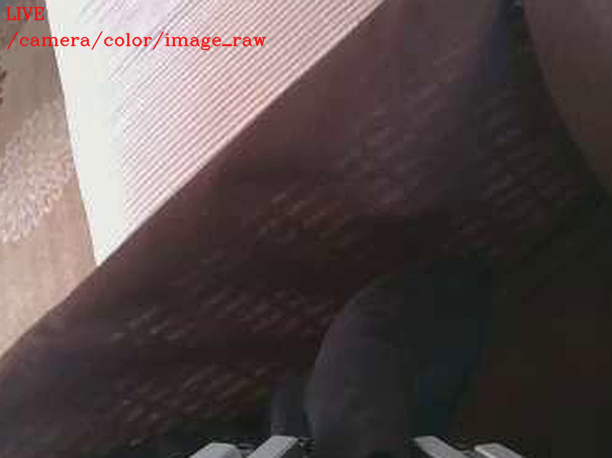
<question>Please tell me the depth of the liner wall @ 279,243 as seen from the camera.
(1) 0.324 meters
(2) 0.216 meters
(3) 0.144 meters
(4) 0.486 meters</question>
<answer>(1)</answer>
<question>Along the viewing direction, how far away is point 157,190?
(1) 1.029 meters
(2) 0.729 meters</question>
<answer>(2)</answer>
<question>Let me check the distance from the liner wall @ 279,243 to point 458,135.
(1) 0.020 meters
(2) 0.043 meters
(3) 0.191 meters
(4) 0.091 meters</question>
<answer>(4)</answer>
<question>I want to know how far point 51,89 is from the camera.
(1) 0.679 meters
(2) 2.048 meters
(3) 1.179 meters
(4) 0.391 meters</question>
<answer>(2)</answer>
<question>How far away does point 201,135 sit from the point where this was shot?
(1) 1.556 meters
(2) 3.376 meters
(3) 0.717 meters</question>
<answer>(3)</answer>
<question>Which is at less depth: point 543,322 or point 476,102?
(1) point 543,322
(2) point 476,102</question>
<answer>(2)</answer>
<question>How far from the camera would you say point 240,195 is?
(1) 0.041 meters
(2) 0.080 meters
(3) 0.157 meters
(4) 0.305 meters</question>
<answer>(4)</answer>
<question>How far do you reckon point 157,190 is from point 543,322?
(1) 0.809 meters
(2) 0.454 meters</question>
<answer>(2)</answer>
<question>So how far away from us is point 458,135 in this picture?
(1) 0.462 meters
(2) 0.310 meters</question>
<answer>(2)</answer>
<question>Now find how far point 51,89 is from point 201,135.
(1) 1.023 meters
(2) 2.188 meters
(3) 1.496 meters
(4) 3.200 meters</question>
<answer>(3)</answer>
